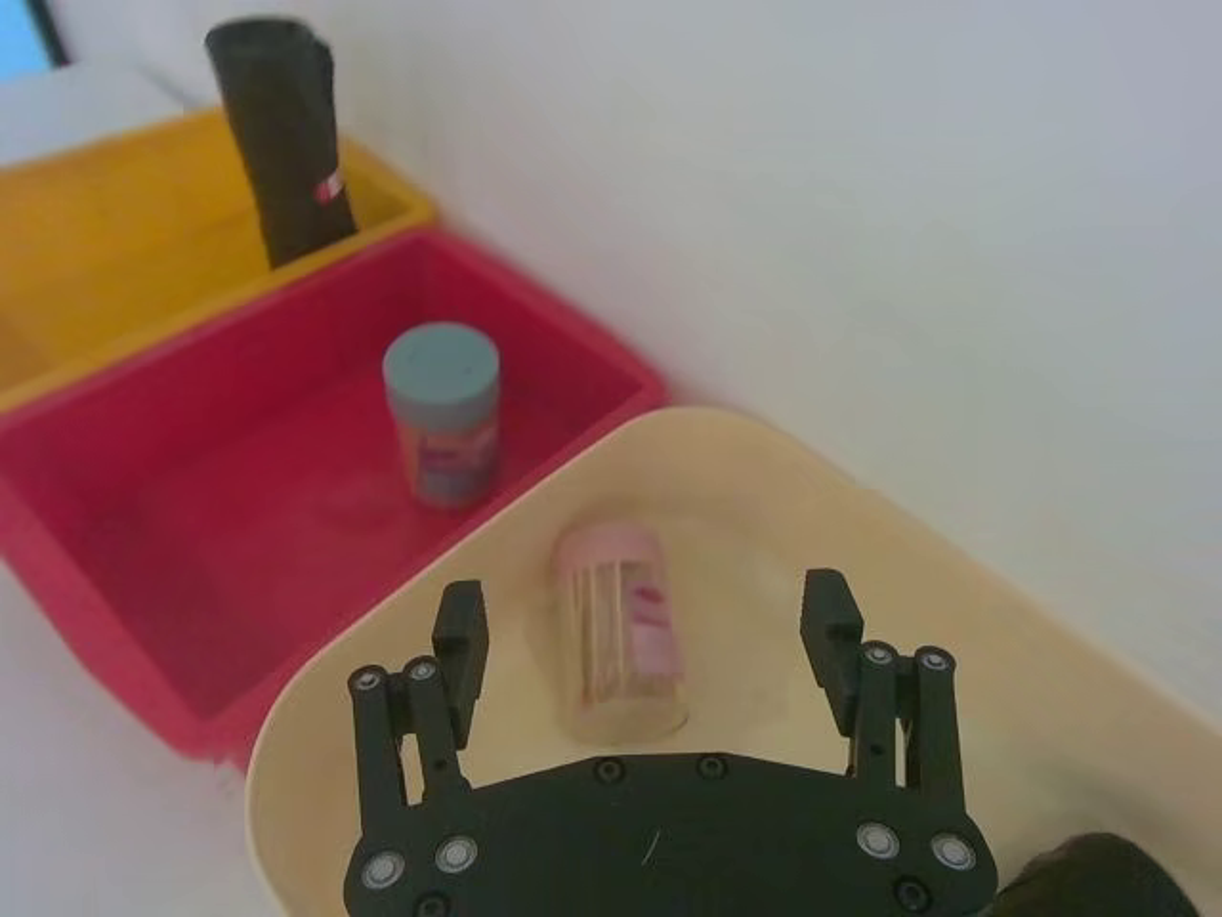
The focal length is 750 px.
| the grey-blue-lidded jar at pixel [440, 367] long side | 88 mm |
